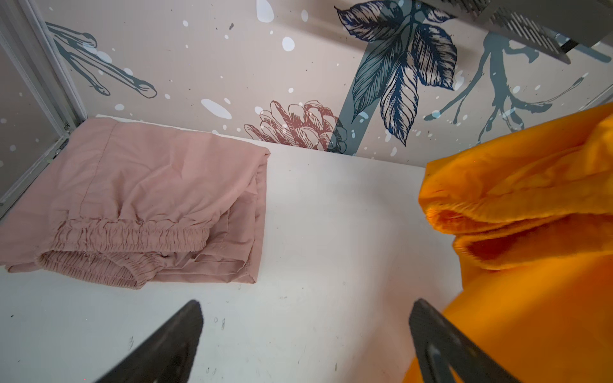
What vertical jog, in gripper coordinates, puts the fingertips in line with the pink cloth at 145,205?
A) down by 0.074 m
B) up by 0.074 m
A)
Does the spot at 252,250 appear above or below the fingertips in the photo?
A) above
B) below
A)
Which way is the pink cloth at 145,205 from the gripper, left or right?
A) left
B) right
A)
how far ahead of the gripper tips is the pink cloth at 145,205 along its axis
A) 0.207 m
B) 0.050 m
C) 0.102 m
A)
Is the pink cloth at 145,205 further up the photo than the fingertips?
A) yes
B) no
A)
